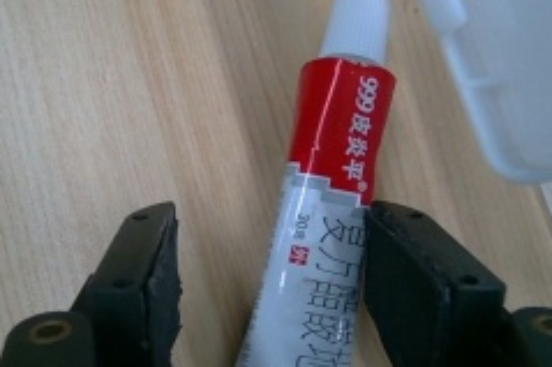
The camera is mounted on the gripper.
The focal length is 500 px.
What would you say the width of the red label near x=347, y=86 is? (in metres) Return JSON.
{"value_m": 0.018}
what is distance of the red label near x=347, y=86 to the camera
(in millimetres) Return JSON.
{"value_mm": 104}
